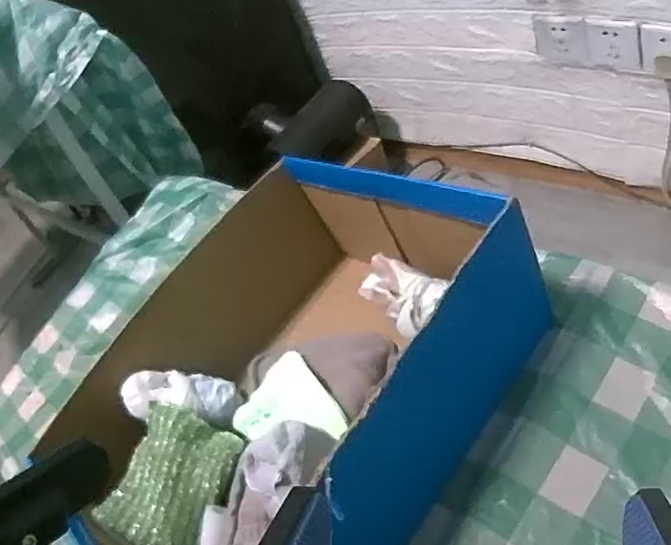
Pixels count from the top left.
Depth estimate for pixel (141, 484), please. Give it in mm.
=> around 376 mm
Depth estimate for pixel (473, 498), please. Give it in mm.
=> around 323 mm
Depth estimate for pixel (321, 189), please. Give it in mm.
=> around 469 mm
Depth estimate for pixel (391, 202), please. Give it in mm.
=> around 412 mm
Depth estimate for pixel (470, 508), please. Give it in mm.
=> around 319 mm
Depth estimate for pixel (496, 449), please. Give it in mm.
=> around 340 mm
